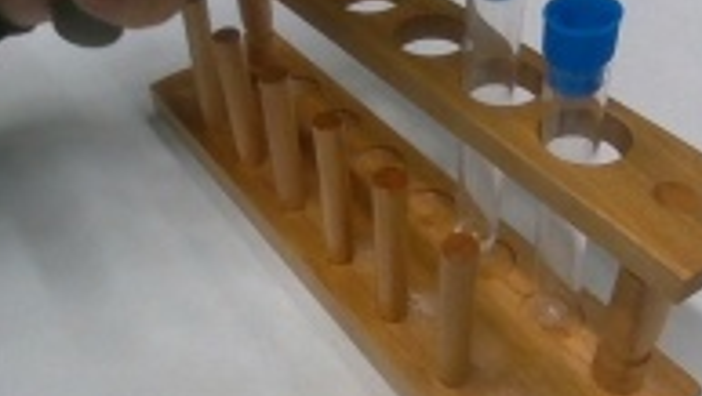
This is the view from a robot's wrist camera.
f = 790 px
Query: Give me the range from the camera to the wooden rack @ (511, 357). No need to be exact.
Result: Roughly 24 cm from the viewpoint.
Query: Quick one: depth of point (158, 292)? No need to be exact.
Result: That's 28 cm.
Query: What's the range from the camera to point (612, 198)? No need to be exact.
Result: It's roughly 19 cm from the lens.
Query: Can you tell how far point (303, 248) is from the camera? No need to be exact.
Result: That's 28 cm.
